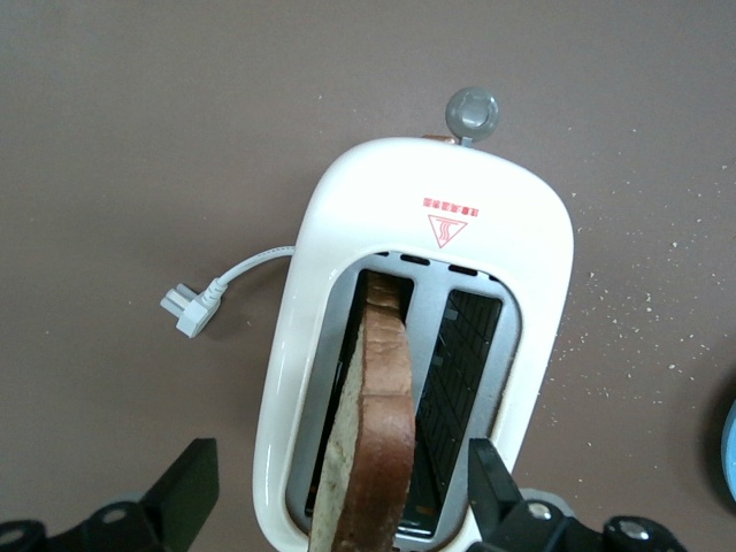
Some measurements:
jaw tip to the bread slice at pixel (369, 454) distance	3.4 centimetres.
